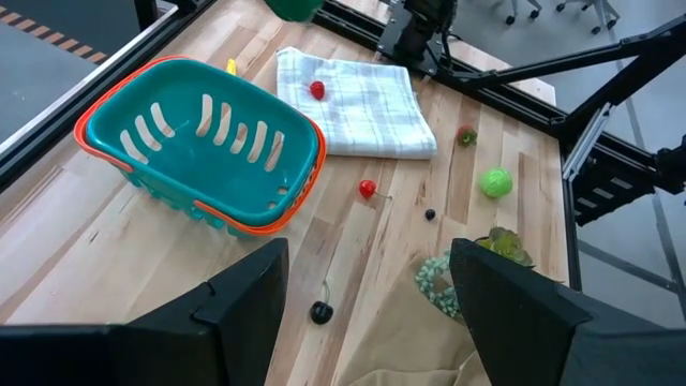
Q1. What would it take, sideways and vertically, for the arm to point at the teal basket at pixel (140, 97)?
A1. 246 mm left; 27 mm up

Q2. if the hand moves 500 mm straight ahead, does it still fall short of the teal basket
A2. no

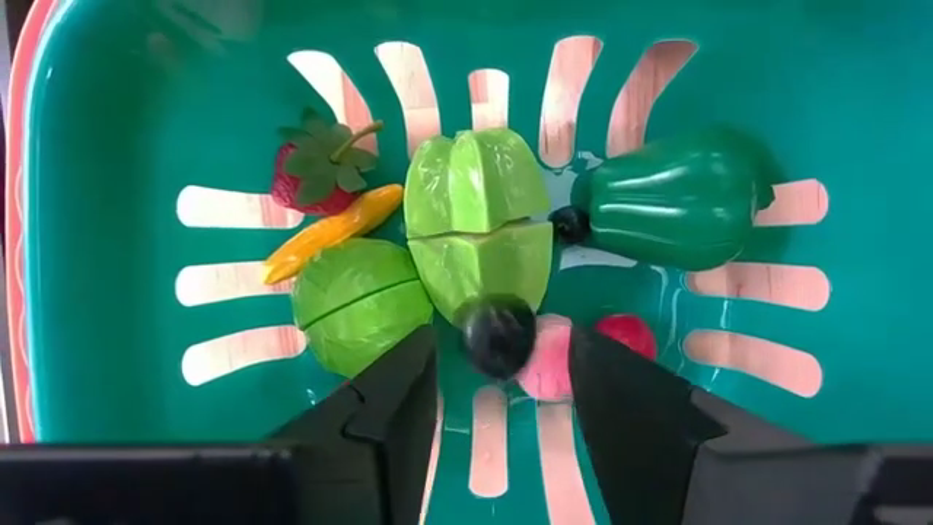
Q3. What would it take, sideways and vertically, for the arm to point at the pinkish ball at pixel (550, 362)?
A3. 14 mm right; 20 mm down

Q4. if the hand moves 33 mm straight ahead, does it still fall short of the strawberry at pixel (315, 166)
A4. yes

